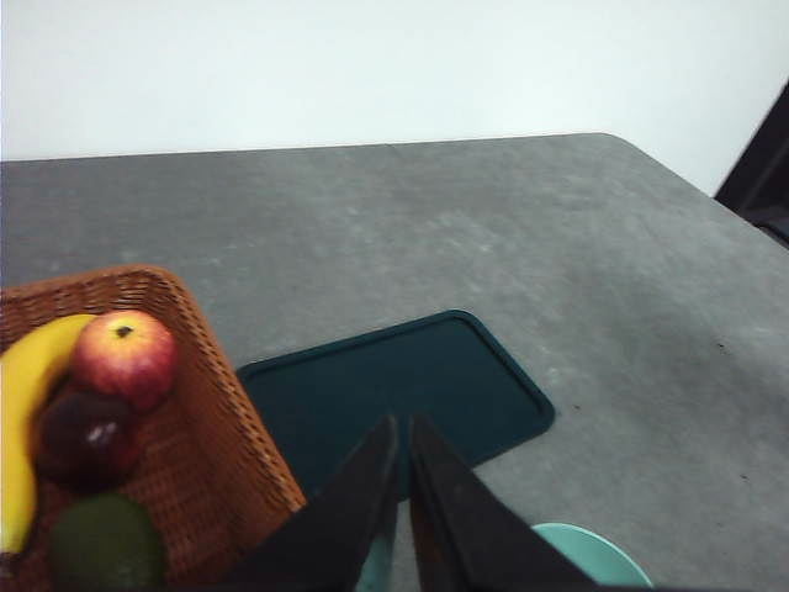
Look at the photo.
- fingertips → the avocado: 26.6 cm
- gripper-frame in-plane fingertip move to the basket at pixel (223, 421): 12.6 cm to the left and 14.6 cm down
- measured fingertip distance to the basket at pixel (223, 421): 29.9 cm
